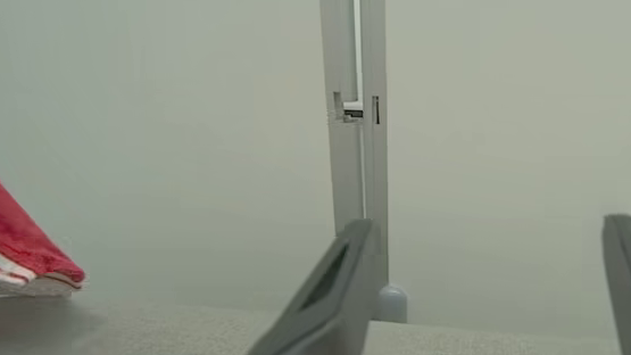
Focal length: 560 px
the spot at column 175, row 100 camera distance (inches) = 32
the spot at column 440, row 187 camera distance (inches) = 28
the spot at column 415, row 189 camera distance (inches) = 28
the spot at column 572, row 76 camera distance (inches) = 24
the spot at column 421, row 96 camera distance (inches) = 27
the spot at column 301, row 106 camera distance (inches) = 29
